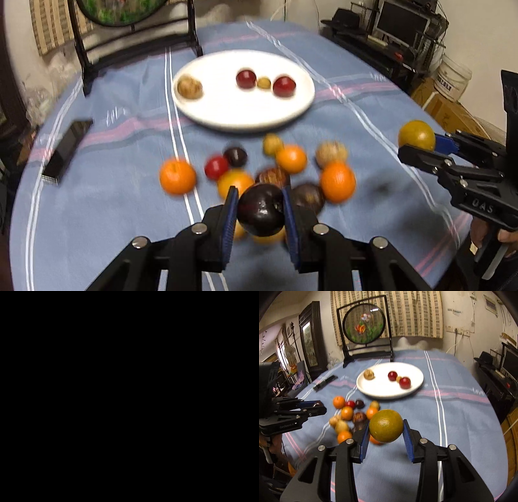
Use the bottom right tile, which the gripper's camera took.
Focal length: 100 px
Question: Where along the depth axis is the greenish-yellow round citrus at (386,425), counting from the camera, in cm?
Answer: That's 9.5 cm.

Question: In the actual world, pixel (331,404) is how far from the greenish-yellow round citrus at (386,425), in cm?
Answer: Best guess: 31.5 cm.

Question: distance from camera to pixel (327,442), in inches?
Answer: Pixel (327,442) sits about 8.2 in away.

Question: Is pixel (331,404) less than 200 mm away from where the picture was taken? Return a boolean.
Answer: False

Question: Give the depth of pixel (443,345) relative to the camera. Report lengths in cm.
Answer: Roughly 94.8 cm.

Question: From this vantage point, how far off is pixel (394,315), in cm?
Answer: About 84.4 cm.

